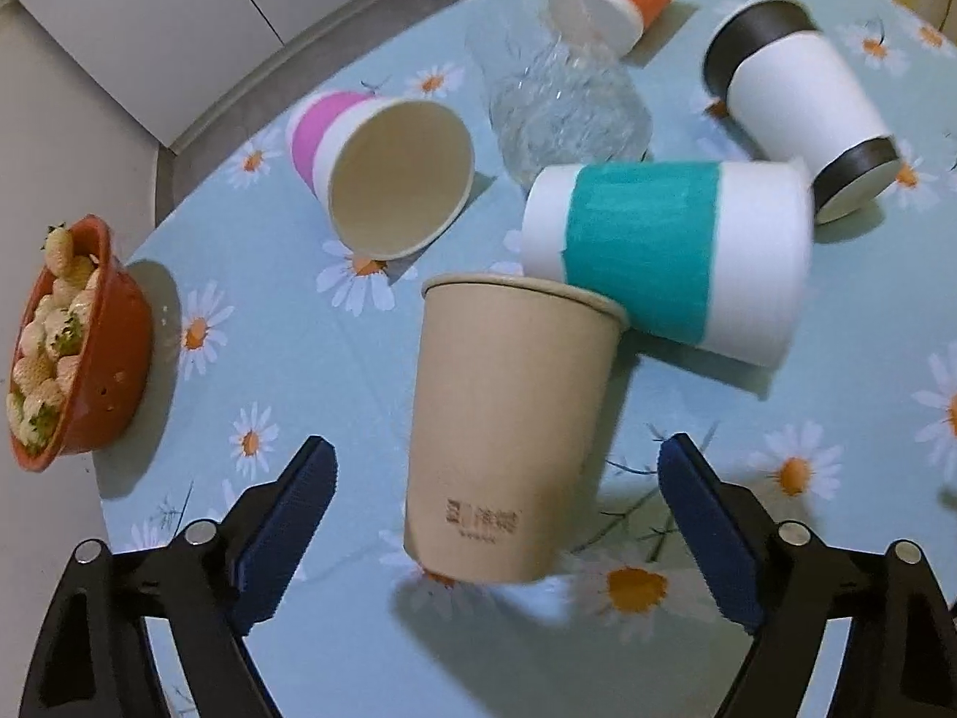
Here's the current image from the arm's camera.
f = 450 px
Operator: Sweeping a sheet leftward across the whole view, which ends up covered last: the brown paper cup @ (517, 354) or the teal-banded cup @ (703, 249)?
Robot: the brown paper cup
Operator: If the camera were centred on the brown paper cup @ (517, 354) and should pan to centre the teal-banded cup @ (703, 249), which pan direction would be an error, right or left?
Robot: left
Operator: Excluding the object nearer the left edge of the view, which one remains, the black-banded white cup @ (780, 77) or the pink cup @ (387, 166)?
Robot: the black-banded white cup
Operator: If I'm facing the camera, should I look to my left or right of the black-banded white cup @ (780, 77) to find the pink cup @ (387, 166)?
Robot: right
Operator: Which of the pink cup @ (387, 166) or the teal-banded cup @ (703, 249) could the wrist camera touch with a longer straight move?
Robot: the pink cup
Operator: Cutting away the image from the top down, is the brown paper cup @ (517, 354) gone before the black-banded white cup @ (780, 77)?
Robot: no
